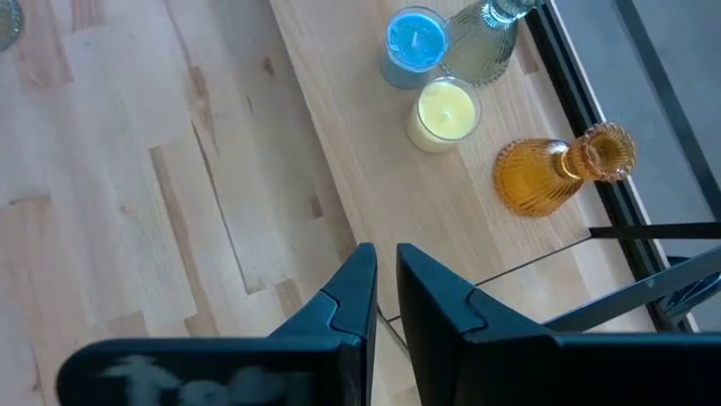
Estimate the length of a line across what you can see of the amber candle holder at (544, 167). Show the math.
True span ≈ 10.0 cm
Opposite edges: (495, 185), (635, 157)
Span in pixels = √((635 − 495)² + (185 − 157)²) = 143 px
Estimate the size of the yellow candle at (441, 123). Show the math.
True span ≈ 5.8 cm
Opposite edges: (428, 151), (462, 82)
Span in pixels = √((462 − 428)² + (151 − 82)²) = 77 px
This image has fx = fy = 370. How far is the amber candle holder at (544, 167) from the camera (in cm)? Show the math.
Depth = focal length × true span ÷ span in pixels = 370 × 10.0 ÷ 143 = 25.9 cm
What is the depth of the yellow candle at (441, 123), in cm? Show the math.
Depth = focal length × true span ÷ span in pixels = 370 × 5.8 ÷ 77 = 27.9 cm
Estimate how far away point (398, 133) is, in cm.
31.1
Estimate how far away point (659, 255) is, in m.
0.351
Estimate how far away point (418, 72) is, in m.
0.284
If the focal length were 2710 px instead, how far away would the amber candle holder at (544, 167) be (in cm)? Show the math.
Depth = focal length × true span ÷ span in pixels = 2710 × 10.0 ÷ 143 = 189.5 cm
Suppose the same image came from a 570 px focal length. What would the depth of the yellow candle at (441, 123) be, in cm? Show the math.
Depth = focal length × true span ÷ span in pixels = 570 × 5.8 ÷ 77 = 42.9 cm
